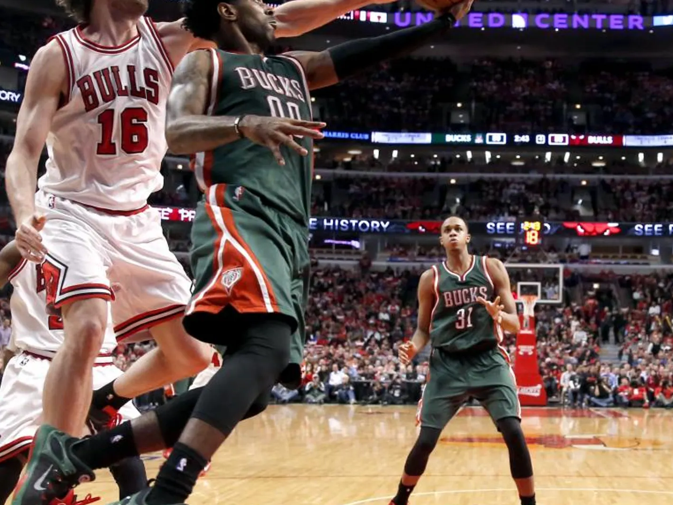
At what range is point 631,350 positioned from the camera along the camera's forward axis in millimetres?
30616

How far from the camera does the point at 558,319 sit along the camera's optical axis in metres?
33.6

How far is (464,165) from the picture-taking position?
1791 inches

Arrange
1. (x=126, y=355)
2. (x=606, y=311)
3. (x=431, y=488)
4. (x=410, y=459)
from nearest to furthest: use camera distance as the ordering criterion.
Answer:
(x=410, y=459), (x=431, y=488), (x=126, y=355), (x=606, y=311)

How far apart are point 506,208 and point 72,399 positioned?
39711 millimetres

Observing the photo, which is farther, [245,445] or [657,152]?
[657,152]

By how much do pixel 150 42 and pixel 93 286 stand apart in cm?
133

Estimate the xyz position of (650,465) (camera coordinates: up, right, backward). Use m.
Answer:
(-2.44, 3.59, -10.44)

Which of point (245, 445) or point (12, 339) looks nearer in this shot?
point (12, 339)

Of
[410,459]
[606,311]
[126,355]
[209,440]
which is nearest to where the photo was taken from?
[209,440]

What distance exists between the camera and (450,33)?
44999 mm

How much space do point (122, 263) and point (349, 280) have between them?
112 ft

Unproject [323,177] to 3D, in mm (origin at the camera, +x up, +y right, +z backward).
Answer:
(3668, -648, -44123)

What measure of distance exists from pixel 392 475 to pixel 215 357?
2824 millimetres

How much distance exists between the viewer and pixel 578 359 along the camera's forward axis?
2827 cm

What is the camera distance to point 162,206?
124ft

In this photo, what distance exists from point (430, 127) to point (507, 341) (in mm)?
17543

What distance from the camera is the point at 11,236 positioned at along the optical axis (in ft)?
109

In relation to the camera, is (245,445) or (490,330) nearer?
(490,330)

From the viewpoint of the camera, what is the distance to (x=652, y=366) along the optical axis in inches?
1056

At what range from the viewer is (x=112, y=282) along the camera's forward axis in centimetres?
402

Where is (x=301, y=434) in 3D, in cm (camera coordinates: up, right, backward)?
(-299, -58, -1484)

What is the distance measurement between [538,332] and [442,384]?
87.7 ft
